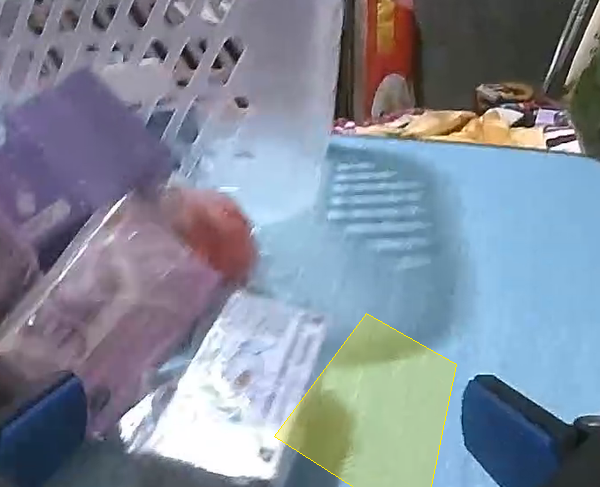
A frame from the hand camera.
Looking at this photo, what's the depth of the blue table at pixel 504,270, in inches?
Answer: about 10.4 inches
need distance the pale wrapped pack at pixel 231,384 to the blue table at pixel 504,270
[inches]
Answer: about 6.0 inches
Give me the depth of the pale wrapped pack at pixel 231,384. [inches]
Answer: about 6.0 inches
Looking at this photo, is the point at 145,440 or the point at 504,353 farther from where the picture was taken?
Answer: the point at 504,353
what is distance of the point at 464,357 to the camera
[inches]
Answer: about 8.3 inches
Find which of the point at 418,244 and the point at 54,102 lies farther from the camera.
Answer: the point at 418,244
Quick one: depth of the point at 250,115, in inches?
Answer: about 11.2 inches
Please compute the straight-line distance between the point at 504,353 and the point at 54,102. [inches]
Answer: about 7.1 inches
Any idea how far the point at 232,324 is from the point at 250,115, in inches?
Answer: about 5.1 inches
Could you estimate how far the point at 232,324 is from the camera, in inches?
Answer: about 7.1 inches
